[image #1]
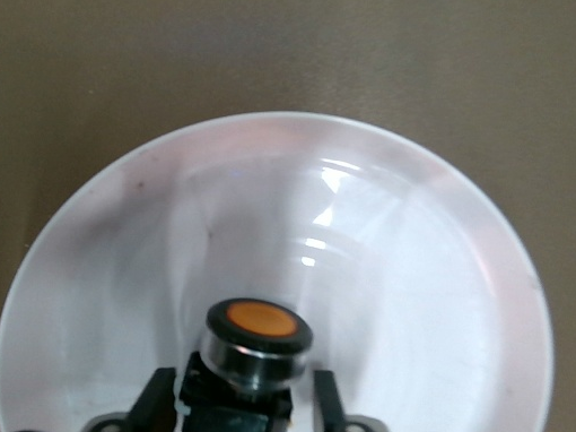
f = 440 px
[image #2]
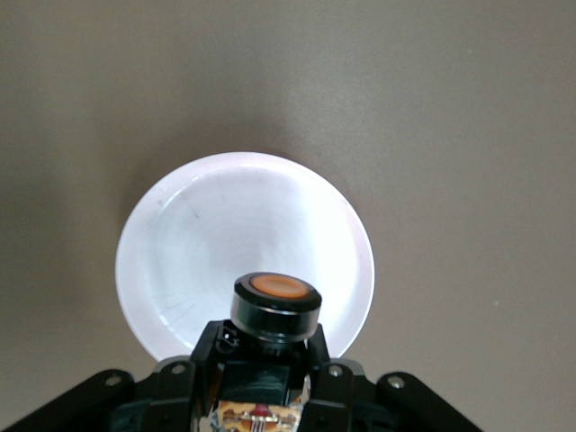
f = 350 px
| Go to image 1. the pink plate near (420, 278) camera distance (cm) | 14.8 |
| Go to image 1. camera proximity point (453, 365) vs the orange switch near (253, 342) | orange switch near (253, 342) |
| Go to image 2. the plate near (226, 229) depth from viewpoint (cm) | 24.8 |
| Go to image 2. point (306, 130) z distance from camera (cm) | 24.0 |
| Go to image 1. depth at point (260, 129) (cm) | 12.7 |
